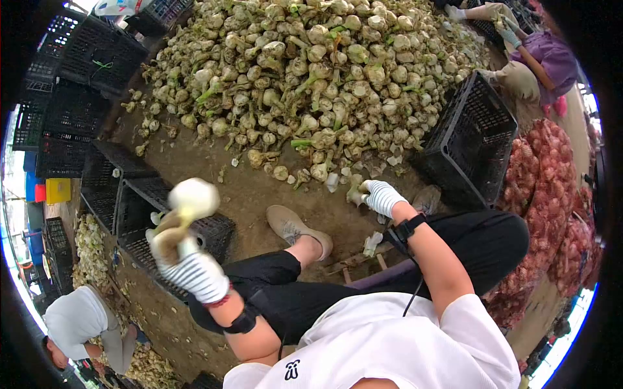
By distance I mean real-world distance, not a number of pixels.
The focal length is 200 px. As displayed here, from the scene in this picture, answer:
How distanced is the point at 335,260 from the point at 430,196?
40.5 centimetres

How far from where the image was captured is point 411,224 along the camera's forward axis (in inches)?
13.92

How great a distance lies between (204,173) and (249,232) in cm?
29.6

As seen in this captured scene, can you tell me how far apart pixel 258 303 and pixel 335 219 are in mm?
441

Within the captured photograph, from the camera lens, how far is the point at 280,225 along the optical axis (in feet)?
2.125

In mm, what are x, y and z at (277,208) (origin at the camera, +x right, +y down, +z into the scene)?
(-90, 42, 662)

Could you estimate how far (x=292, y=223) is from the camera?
0.633 metres

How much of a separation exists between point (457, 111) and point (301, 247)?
627 mm

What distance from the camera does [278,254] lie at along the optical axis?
50.7 centimetres

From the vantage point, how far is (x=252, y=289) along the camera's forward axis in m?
0.296

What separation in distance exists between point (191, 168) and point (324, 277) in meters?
0.684

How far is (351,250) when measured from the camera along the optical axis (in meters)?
0.676

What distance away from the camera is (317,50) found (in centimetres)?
41.9

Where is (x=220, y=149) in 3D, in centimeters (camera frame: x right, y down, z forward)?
(-32.2, -17.9, 70.4)

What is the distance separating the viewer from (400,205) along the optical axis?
383mm

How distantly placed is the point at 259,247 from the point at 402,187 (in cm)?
57.1

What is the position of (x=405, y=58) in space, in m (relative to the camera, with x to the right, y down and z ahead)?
(0.318, -0.434, 0.455)

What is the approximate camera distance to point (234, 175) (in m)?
0.699
